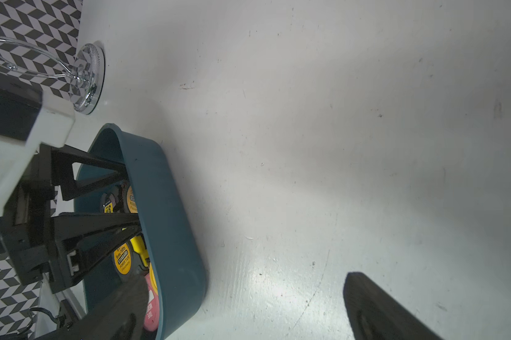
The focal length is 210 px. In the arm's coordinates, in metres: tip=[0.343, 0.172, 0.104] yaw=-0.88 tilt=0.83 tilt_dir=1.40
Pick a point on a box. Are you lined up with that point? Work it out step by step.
Box: at (174, 226)
Where the gripper would land, going straight down: (297, 239)
Gap right in the picture ≈ -0.125 m
Gap up in the picture ≈ 0.001 m
Picture right, in the arm's axes = (cos(yaw), sin(yaw)) = (cos(-0.88), sin(-0.88)) = (0.637, -0.771)
Picture up, in the arm's axes = (-sin(yaw), cos(yaw)) = (0.771, 0.637)
Move = gap right · picture right + gap up · picture up = -0.125 · (0.637, -0.771) + 0.001 · (0.771, 0.637) = (-0.079, 0.097) m
Goal = tip + move = (0.343, 0.172) + (-0.079, 0.097) = (0.264, 0.269) m
Distance to move = √((-0.079)² + 0.097²) = 0.125 m
Lined up (within 0.02 m)? 0.125 ≥ 0.02, so no
